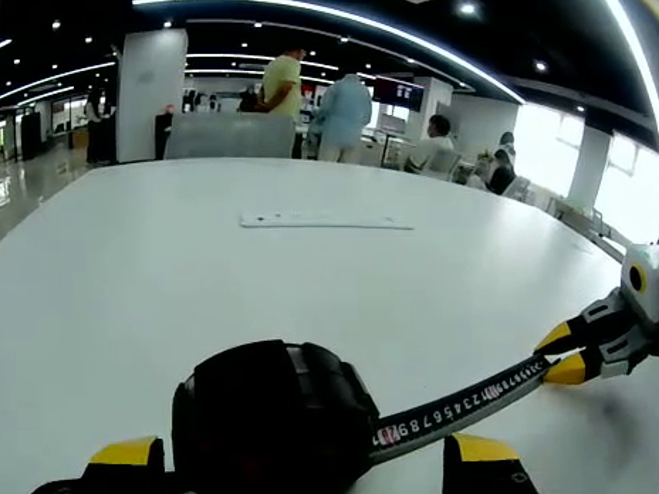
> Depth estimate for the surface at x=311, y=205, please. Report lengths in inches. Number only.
20.0
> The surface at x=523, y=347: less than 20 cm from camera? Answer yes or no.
no
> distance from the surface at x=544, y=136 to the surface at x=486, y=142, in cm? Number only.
126.4
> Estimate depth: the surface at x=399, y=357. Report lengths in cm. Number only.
21.7
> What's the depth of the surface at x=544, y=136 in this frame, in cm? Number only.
399.9
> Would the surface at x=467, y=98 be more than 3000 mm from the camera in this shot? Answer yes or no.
yes
